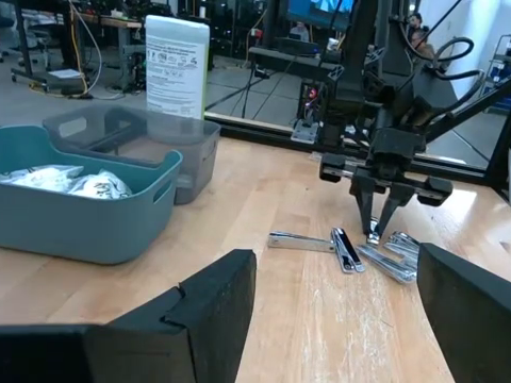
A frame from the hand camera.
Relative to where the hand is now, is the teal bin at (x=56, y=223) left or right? That's left.
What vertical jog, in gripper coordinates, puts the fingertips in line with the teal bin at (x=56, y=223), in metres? Move 0.068 metres down.
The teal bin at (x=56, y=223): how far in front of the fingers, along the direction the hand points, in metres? That'd be 0.171 metres.
